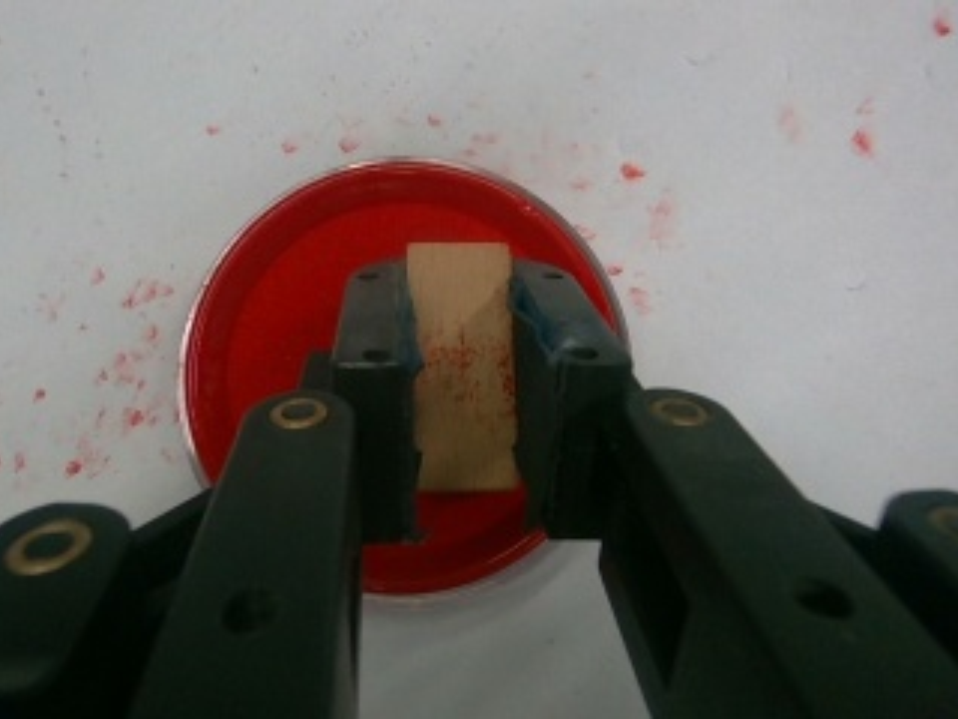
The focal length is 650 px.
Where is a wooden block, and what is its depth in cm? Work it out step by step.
Location: (459, 274)
Opposite edges: (458, 245), (467, 491)
Span in the image = sqrt((467 - 458)^2 + (491 - 245)^2) = 246 px
True span ≈ 3.8 cm
Depth = focal length * true span / span in the image = 650 * 3.8 / 246 = 10.0 cm
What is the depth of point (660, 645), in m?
0.07
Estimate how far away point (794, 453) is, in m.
0.12
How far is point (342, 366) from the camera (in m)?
0.08
